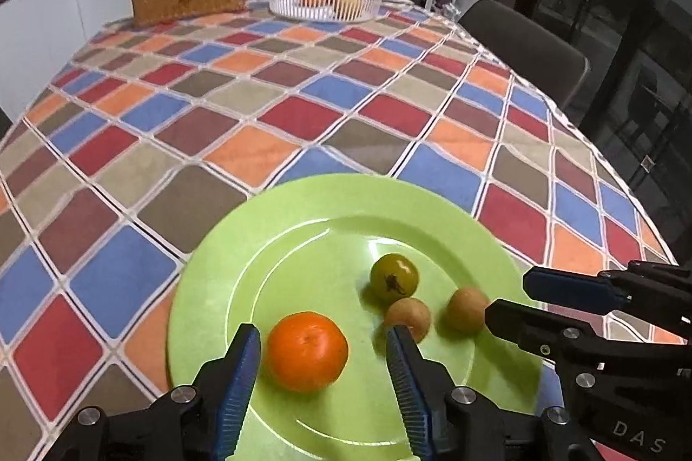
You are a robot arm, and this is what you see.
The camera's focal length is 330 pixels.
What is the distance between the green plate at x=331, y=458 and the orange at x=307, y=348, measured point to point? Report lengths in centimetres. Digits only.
6
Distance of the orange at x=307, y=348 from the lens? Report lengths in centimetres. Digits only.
15
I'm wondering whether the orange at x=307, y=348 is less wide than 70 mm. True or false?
true
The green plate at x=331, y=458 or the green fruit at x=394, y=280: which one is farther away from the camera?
green fruit
